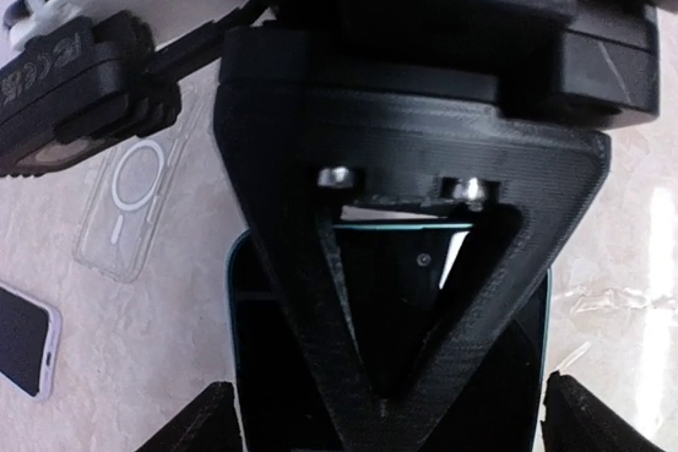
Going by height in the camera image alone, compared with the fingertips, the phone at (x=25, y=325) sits higher.
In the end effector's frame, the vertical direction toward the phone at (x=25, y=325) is down.
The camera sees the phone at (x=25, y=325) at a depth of 24.3 cm.
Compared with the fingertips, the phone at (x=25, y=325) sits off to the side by 28.0 cm to the left.
